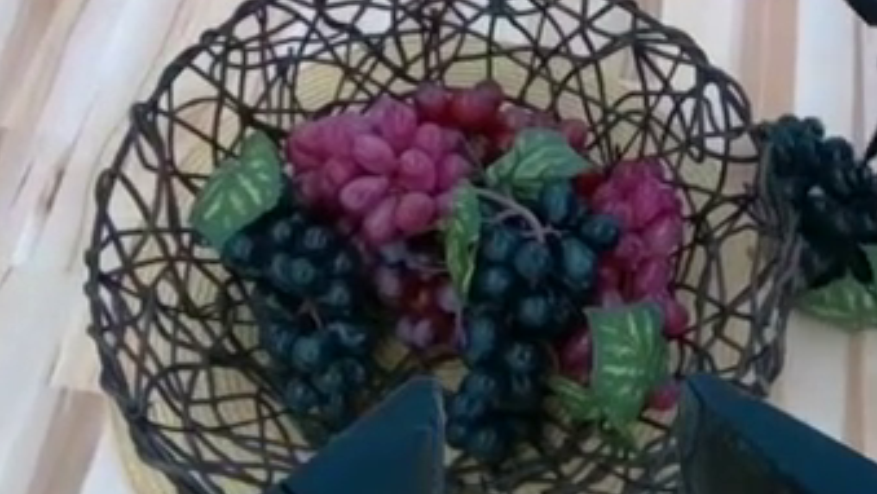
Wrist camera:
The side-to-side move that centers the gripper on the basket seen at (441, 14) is 0.034 m to the left.
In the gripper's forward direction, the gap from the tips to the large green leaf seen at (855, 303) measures 0.328 m.
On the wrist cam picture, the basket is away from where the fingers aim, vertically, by 0.031 m up.
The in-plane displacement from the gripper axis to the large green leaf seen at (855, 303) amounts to 0.193 m to the right and 0.118 m down.
